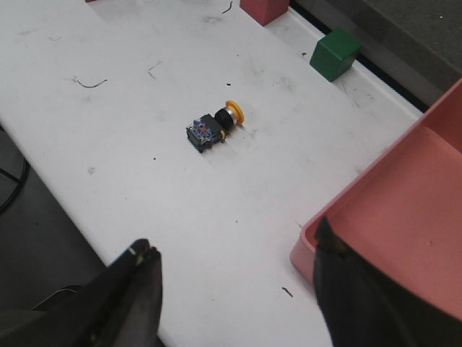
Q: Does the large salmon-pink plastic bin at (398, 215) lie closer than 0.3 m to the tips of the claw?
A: No
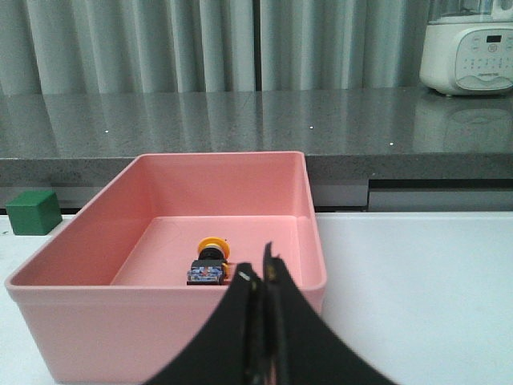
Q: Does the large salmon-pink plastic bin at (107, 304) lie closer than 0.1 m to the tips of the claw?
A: No
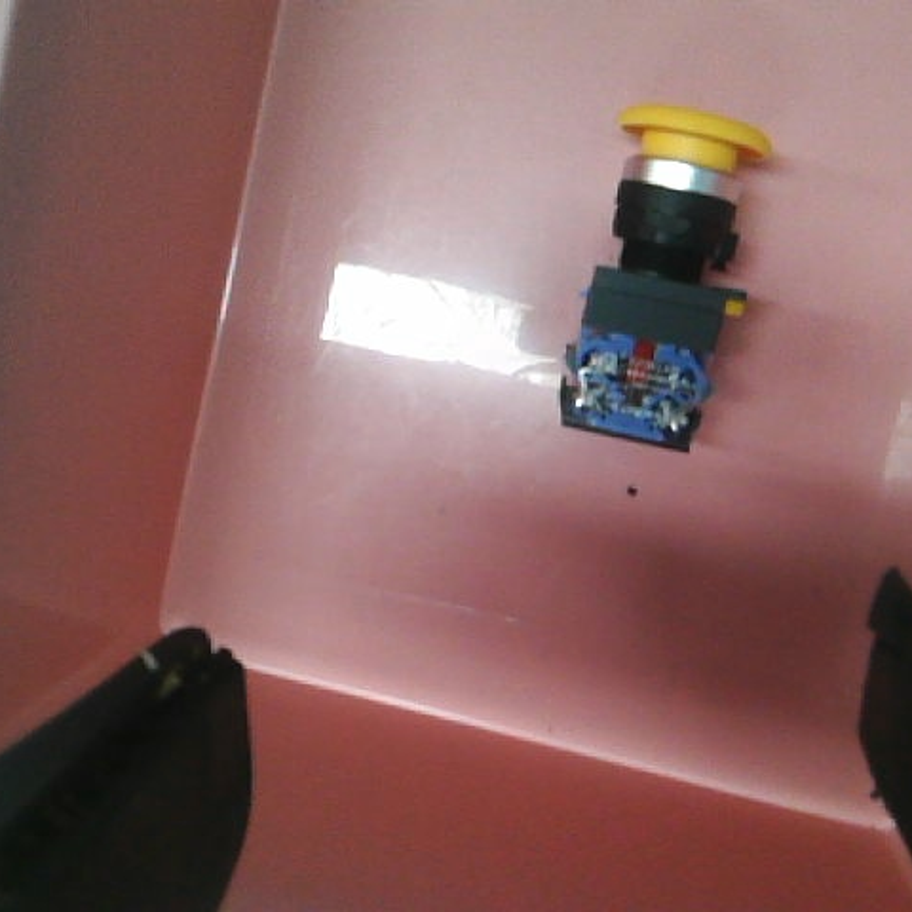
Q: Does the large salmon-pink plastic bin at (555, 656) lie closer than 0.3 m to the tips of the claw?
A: Yes
